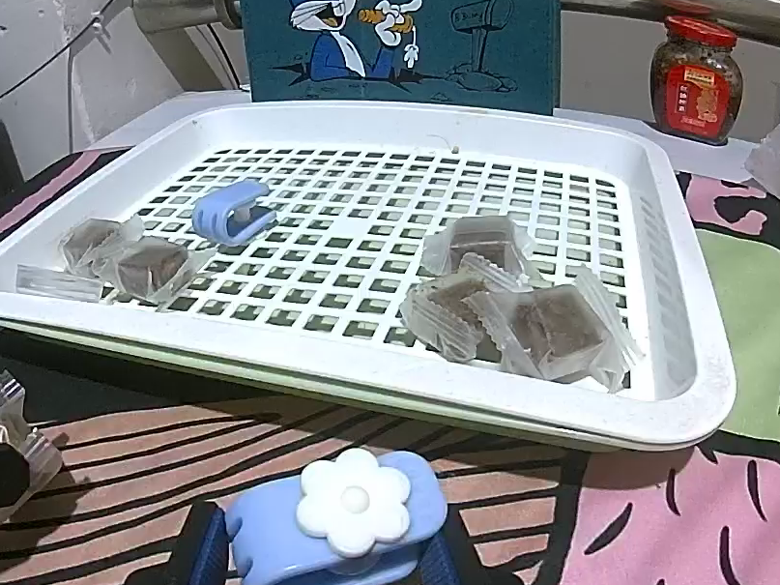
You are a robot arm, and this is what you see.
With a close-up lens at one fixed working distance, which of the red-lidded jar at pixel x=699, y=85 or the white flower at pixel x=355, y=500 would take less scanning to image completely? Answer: the white flower
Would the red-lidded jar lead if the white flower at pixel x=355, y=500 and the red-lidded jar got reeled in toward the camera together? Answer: no
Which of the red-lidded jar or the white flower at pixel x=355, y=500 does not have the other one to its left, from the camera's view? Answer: the white flower
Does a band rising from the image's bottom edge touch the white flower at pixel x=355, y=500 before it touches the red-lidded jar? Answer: yes
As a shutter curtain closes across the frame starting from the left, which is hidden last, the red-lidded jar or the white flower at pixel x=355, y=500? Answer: the red-lidded jar
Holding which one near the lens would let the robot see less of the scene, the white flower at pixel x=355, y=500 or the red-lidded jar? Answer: the red-lidded jar
